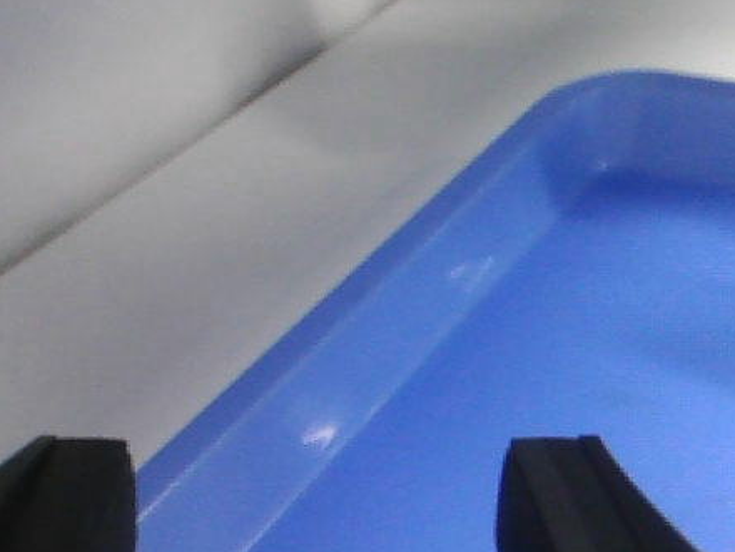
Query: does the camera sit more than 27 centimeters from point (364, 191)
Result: Yep.
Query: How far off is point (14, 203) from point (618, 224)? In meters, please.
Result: 0.260 meters.
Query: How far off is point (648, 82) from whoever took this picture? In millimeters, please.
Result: 305 millimeters.
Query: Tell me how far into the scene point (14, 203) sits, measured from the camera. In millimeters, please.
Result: 370 millimeters.
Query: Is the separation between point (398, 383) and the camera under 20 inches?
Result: Yep.
